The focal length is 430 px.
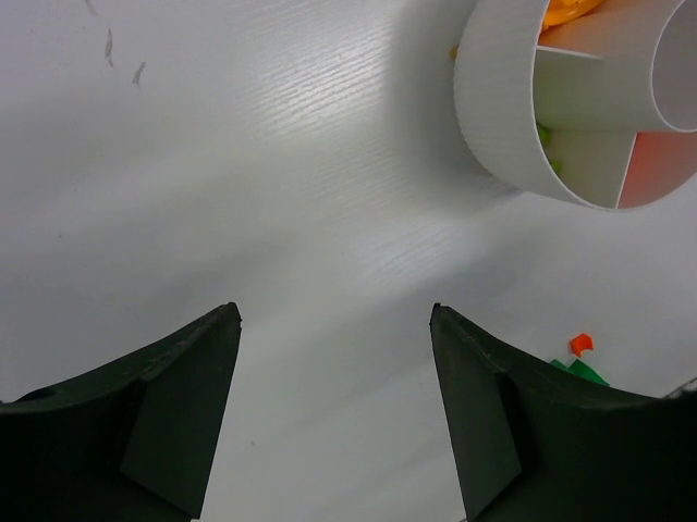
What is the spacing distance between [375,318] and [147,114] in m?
0.198

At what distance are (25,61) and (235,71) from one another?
0.333 ft

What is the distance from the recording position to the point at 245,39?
0.776 feet

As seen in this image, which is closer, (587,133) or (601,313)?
(587,133)

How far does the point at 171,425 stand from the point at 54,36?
0.218m

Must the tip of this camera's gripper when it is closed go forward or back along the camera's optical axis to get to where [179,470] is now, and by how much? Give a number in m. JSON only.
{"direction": "back", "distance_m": 0.050}

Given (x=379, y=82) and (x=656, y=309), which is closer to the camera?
(x=379, y=82)

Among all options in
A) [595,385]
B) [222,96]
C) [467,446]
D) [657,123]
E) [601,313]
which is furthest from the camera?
[601,313]

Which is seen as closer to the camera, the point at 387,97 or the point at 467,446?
the point at 467,446

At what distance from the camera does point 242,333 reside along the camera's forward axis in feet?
0.952

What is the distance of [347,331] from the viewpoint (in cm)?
31.5

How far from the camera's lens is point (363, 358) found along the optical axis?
327 mm

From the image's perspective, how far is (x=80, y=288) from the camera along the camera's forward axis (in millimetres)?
250

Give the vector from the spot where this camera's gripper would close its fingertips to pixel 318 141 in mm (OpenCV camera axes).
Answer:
(-14, -93, 117)

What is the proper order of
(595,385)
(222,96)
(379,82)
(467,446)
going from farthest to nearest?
(379,82)
(222,96)
(467,446)
(595,385)

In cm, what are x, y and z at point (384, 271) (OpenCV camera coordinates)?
(2.3, 0.7, 30.9)

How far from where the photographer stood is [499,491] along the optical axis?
0.083 metres

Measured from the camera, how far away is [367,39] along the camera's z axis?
25.6 centimetres

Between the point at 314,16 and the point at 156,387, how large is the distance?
0.751 ft

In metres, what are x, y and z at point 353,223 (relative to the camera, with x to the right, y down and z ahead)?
(0.001, -0.026, 0.290)

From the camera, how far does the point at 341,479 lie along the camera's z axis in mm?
359

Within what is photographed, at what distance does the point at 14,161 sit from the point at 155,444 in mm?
211

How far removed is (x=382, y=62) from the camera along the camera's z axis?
10.35 inches

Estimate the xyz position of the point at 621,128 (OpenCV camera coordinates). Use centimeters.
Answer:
(14.1, -7.0, 22.2)

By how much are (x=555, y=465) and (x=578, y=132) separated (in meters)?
0.249

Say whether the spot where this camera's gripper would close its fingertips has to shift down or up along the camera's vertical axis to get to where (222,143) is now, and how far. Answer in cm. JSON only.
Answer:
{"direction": "up", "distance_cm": 8.8}

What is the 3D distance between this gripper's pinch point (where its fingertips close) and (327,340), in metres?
0.168
